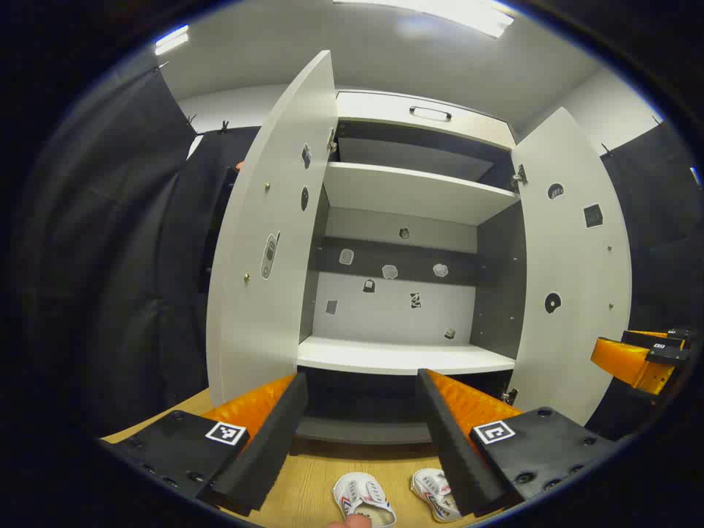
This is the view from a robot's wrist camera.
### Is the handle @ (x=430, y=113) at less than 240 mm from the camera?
No.

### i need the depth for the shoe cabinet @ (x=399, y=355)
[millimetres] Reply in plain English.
502 mm, roughly.

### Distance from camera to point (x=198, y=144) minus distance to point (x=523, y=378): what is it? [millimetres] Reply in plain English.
Estimated 518 mm.

